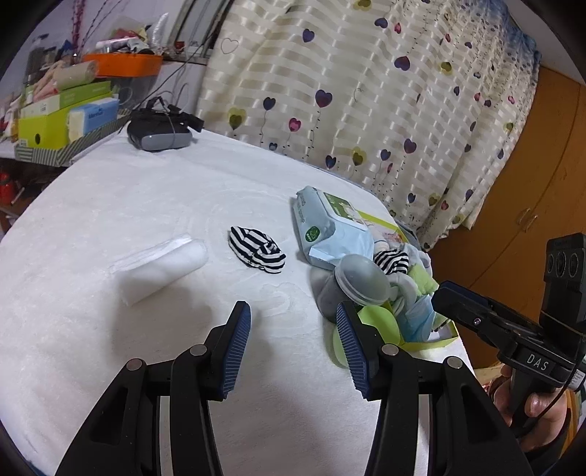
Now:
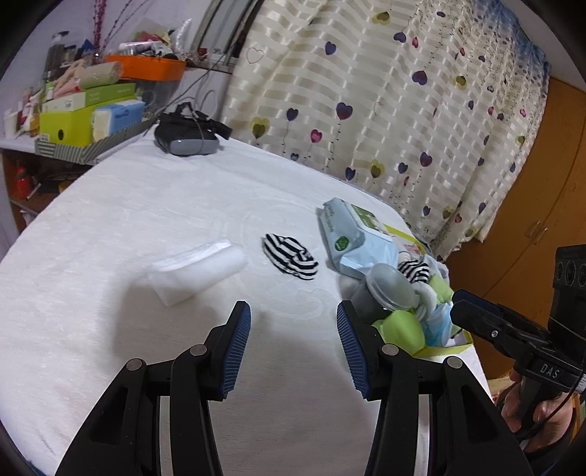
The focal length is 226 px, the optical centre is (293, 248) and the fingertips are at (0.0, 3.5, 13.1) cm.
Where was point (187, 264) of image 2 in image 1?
[145, 262]
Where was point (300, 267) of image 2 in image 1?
[265, 261]
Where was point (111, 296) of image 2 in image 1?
[78, 298]
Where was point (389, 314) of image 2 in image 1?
[360, 309]
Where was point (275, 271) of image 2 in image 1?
[241, 265]
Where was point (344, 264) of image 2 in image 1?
[313, 256]
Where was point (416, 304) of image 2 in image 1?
[393, 297]
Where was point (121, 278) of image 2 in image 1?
[88, 280]
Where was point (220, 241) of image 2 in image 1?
[180, 237]
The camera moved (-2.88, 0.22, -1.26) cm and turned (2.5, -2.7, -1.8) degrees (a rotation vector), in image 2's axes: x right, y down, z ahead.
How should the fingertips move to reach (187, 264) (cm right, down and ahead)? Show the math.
Same point in image 1: (145, 262)
Lens distortion: too large to triangulate
Estimated depth ≈ 19.5 cm
Right of the camera ≈ -9.9 cm
Down from the camera ≈ 1.5 cm
Offset = (right, down, depth) - fingertips = (-9.9, 1.5, 19.5) - (0.0, 3.5, 13.1) = (-9.9, -2.0, 6.4) cm
Would closing now pinch that exact spot? no
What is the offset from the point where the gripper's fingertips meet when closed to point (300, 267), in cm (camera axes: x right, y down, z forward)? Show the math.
Same point in image 1: (265, 261)
Lens distortion: small
Without the rotation = (265, 261) rotated by (-2.5, 2.7, 1.8) degrees = (275, 270)
Shift in x = 275 - 300 = -25 px
Pixels from centre = 275 - 293 = -18 px
Depth = (focal length * move right - pixels from centre * move ahead) / shift = (226 * (-2.88) - (-18) * (-1.26)) / (-25) = (-650.88 - 22.68) / (-25) = -673.56 / (-25) = 26.9 cm
Right of the camera = (x - centre x) * depth / focal length = (300 - 293) * 26.9 / 226 = 0.8 cm
Down from the camera = (y - centre y) * depth / focal length = (267 - 248) * 26.9 / 226 = 2.3 cm
Offset = (right, down, depth) - fingertips = (0.8, 2.3, 26.9) - (0.0, 3.5, 13.1) = (0.8, -1.2, 13.8) cm
Would closing now pinch that exact spot? no
